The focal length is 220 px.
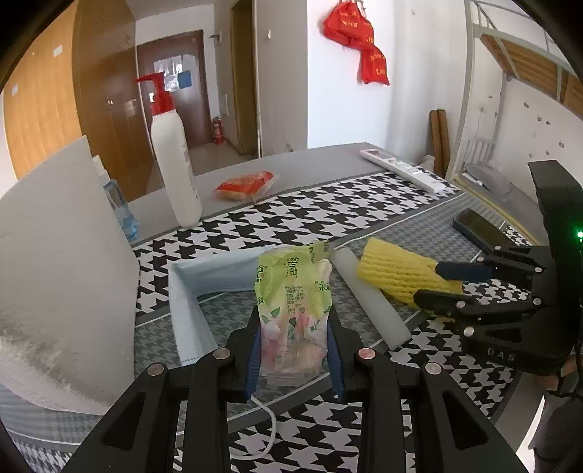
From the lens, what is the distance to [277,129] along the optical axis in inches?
59.95

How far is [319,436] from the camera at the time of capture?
10.7 centimetres

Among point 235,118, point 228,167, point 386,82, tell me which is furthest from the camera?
point 235,118

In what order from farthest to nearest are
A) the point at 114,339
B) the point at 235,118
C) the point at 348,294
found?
1. the point at 235,118
2. the point at 348,294
3. the point at 114,339

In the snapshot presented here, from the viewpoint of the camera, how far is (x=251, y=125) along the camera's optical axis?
2341 mm

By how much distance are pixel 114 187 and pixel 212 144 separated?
136.70 inches

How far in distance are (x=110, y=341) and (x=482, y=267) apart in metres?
0.298

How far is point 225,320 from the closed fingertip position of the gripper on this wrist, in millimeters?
73

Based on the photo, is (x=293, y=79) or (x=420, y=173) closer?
(x=420, y=173)

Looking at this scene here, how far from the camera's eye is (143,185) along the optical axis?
76.55 inches

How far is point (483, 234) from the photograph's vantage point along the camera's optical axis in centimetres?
23.1

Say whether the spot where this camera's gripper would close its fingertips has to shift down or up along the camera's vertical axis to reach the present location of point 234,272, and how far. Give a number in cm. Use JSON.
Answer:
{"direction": "up", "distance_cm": 1.9}

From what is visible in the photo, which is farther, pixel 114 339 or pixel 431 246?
pixel 431 246

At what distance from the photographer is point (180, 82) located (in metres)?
2.299

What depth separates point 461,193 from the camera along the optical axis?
0.342 meters

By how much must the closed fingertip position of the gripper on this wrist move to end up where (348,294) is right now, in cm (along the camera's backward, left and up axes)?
(-5.9, -4.8, -0.2)

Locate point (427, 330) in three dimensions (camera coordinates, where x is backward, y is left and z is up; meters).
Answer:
(-0.157, -0.113, -0.066)

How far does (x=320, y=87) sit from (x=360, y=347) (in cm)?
137.8

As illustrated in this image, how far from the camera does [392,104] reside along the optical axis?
1295 millimetres

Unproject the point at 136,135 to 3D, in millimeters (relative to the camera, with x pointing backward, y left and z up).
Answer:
(-1845, 1809, 1353)

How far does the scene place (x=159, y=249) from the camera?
9.36 inches

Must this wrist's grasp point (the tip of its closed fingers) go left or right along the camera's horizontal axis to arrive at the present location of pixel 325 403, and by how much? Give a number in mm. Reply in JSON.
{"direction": "right", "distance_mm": 22}

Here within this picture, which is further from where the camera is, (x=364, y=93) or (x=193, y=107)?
(x=193, y=107)

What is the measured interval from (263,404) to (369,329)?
98mm

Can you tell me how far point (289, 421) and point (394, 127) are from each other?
191.2 cm

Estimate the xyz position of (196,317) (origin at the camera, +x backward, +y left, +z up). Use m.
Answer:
(-0.143, 0.068, -0.045)

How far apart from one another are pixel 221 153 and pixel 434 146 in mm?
2563
